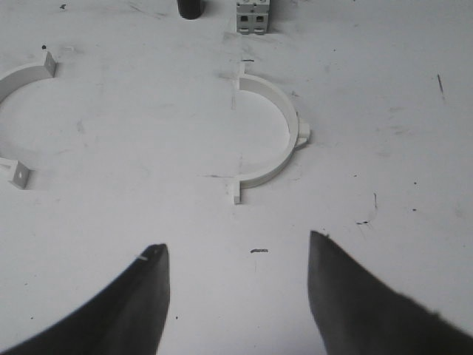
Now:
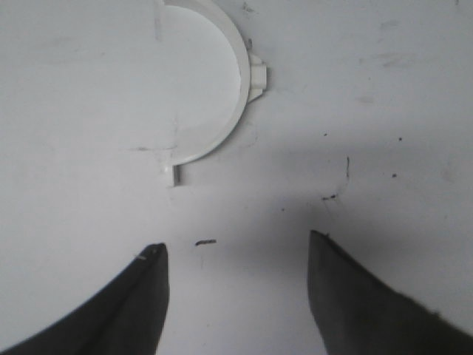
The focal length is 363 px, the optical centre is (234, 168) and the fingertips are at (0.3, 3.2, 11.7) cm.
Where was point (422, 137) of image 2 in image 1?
[433, 183]
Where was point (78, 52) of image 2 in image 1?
[177, 112]
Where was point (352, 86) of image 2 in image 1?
[373, 145]
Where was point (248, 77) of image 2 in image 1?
[296, 129]
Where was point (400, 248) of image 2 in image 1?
[427, 268]
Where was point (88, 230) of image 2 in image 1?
[164, 233]
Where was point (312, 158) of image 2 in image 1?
[346, 192]
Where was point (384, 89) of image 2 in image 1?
[398, 149]
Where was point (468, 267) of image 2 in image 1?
out of view
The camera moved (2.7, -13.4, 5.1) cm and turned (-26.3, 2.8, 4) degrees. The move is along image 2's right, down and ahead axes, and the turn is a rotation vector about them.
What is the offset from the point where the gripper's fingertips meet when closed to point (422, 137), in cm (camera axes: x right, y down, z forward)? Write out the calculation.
Same point in image 1: (433, 183)
Lens distortion: small
Corrected for the turn = (433, 183) rotated by (26.3, -2.8, -4) degrees = (423, -6)
Parallax in y = -6 - 137 = -143 px
Pixels from centre = -6 - 168 = -174 px
Depth = (focal length * move down - pixels from centre * move ahead) / parallax = (363 * (-13.4) - (-174) * 5.1) / (-143) = (-4864.2 - (-887.4)) / (-143) = -3976.8 / (-143) = 27.8 cm
Right of the camera = (x - centre x) * depth / focal length = (422 - 234) * 27.8 / 363 = 14.4 cm
Down from the camera = (y - centre y) * depth / focal length = (137 - 168) * 27.8 / 363 = -2.4 cm
Offset = (right, down, depth) - fingertips = (14.4, -2.4, 27.8) - (0.3, 3.2, 11.7) = (14.1, -5.6, 16.1) cm
Between the fingers? no
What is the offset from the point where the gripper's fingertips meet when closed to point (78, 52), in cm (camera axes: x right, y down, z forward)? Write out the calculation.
Same point in image 1: (177, 112)
Lens distortion: small
Corrected for the turn = (177, 112) rotated by (26.3, -2.8, -4) degrees = (133, -82)
Parallax in y = -82 - 52 = -134 px
Pixels from centre = -82 - 168 = -250 px
Depth = (focal length * move down - pixels from centre * move ahead) / parallax = (363 * (-13.4) - (-250) * 5.1) / (-134) = (-4864.2 - (-1275)) / (-134) = -3589.2 / (-134) = 26.8 cm
Right of the camera ~ -11.3 cm
Down from the camera ~ -8.5 cm
Offset = (right, down, depth) - fingertips = (-11.3, -8.5, 26.8) - (0.3, 3.2, 11.7) = (-11.6, -11.7, 15.1) cm
Between the fingers? no
